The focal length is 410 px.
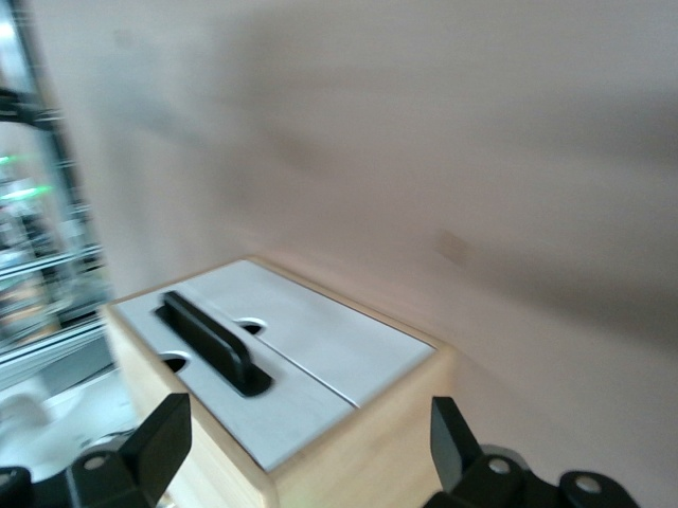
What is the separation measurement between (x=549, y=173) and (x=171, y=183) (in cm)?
66.1

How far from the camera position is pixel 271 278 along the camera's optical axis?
51.0 centimetres

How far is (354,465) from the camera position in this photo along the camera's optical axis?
302mm

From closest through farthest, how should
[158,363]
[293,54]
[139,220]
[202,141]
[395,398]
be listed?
[395,398] → [158,363] → [293,54] → [202,141] → [139,220]

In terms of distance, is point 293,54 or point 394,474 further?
point 293,54

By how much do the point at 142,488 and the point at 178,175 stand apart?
66.8 cm

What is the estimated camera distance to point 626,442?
0.906 feet

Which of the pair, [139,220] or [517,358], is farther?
[139,220]

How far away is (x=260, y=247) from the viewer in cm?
57.1

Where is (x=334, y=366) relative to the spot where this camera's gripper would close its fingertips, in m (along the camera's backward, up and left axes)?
(-0.181, -0.034, -0.005)

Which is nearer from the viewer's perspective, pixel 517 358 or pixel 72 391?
pixel 517 358

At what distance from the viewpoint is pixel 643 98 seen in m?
0.214

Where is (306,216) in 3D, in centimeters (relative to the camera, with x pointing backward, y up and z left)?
(-46.8, 4.5, 4.0)

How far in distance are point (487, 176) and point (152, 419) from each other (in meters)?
0.255

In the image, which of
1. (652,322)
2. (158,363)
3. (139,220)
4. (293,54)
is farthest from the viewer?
(139,220)

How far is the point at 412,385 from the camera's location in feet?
1.085

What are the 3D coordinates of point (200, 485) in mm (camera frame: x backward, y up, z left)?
(-349, -198, 121)

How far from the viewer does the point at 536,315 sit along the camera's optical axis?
0.296m

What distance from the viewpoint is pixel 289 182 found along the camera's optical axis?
0.473 m

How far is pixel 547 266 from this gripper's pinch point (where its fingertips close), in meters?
0.198

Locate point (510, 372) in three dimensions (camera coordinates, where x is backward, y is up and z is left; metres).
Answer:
(-0.329, -0.094, -0.136)

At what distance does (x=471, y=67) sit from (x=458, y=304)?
0.602 feet

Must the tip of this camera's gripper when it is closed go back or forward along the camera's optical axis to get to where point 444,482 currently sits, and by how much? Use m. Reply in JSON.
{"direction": "back", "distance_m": 0.036}

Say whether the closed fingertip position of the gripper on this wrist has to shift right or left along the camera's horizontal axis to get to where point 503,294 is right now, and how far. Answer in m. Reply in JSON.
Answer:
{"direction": "right", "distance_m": 0.134}

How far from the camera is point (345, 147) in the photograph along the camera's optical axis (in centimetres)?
38.7

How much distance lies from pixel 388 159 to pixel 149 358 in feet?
0.923

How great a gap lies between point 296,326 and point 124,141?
0.691 metres
